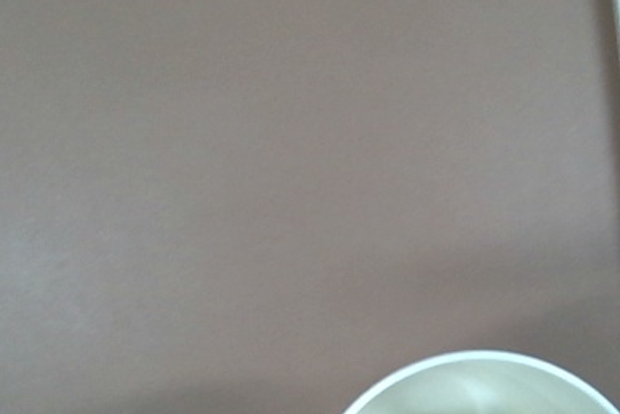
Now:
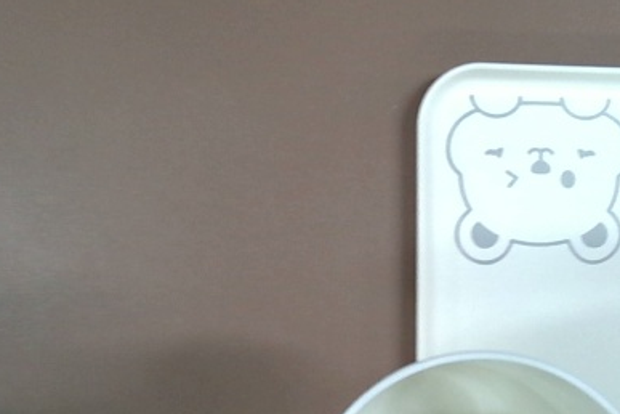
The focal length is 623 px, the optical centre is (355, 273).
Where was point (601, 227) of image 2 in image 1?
out of view
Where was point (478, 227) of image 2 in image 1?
out of view
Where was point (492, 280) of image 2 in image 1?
out of view
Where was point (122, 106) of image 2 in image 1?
[344, 11]
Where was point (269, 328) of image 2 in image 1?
[502, 201]
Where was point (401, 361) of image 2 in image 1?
out of view
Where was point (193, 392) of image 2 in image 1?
[440, 269]
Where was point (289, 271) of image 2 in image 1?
[513, 147]
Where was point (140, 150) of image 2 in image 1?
[365, 49]
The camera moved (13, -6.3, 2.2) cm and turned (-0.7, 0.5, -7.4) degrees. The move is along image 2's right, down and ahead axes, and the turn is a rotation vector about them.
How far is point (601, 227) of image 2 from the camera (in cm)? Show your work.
Match in image 1: out of view, so can't triangulate
Depth by eye ≈ 34.2 cm
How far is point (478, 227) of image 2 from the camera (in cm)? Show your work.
Match in image 1: out of view, so can't triangulate
Depth by eye ≈ 33.4 cm
